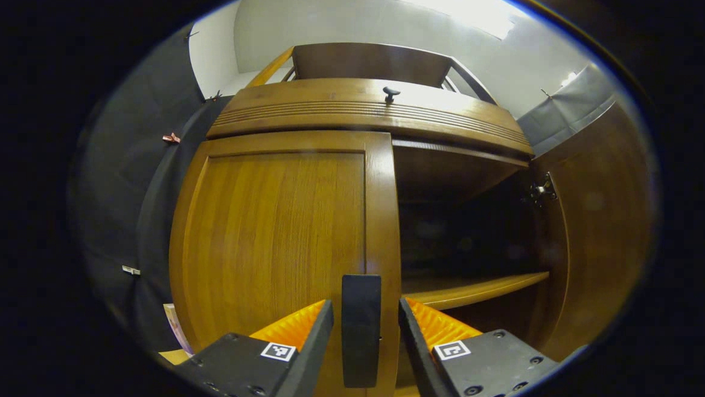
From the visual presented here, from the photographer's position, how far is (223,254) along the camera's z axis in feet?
0.509

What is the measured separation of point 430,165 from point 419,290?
0.763ft

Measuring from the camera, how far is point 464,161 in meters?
0.260

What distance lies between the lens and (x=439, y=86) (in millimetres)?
624

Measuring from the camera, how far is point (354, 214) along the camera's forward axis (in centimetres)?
17.9

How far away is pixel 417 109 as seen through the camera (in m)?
0.246

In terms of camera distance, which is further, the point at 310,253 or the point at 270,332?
the point at 310,253

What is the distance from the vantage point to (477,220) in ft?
1.424

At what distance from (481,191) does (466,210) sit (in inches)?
4.50

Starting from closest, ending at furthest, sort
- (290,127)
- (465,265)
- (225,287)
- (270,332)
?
(270,332) → (225,287) → (290,127) → (465,265)

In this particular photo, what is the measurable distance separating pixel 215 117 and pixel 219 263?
3.317 feet

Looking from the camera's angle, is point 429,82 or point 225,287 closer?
point 225,287

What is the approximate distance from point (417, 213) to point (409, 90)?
1.296ft

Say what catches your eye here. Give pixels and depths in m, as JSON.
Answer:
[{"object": "wooden shelf", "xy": [474, 287], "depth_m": 0.235}]

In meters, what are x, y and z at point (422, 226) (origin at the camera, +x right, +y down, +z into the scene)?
(0.208, 0.094, 0.538)

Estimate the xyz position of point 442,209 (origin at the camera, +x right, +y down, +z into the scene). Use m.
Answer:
(0.274, 0.038, 0.545)

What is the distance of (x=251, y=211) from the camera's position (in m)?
0.174

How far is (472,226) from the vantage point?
1.484 feet
